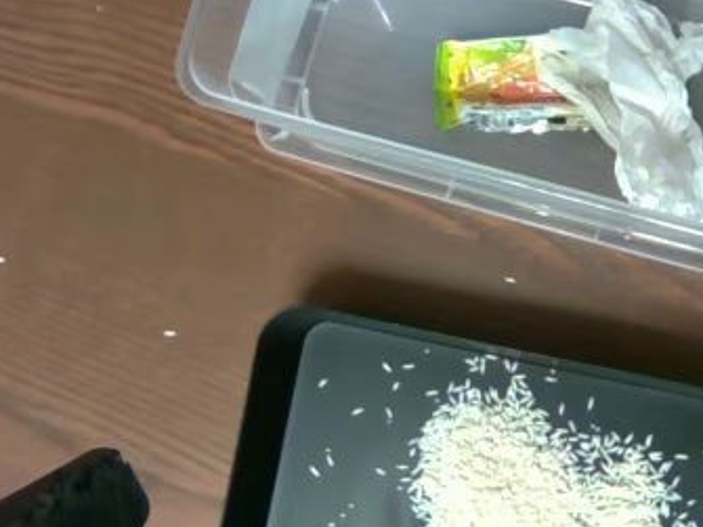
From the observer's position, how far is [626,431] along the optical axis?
34.0 cm

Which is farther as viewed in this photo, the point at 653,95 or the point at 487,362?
the point at 487,362

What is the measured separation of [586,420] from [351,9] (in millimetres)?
272

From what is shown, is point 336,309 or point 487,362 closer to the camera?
point 487,362

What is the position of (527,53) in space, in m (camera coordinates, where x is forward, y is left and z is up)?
(0.338, -0.090, 0.108)

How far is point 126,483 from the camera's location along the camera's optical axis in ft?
0.330

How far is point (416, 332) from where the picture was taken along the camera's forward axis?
374mm

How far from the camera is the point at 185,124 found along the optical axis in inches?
17.30

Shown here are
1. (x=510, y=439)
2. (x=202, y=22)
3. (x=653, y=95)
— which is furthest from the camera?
(x=510, y=439)

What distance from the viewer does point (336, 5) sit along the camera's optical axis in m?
0.410

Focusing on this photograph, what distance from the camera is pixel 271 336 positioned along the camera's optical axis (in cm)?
39.0

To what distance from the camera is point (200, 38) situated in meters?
0.324

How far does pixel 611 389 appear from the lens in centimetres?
34.4

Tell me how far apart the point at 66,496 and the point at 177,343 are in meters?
0.352

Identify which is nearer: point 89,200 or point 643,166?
point 643,166

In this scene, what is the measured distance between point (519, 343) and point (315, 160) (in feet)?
0.522

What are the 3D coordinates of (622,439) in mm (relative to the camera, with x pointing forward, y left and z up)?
(340, -140, -91)

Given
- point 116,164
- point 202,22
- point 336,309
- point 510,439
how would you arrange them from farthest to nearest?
point 116,164
point 336,309
point 510,439
point 202,22

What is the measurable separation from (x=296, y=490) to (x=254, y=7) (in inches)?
10.30

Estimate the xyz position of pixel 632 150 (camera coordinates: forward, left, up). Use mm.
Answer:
(308, -133, 54)

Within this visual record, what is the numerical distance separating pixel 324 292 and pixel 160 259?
0.109m

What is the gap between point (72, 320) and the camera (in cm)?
45.3

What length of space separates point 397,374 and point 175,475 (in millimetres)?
150
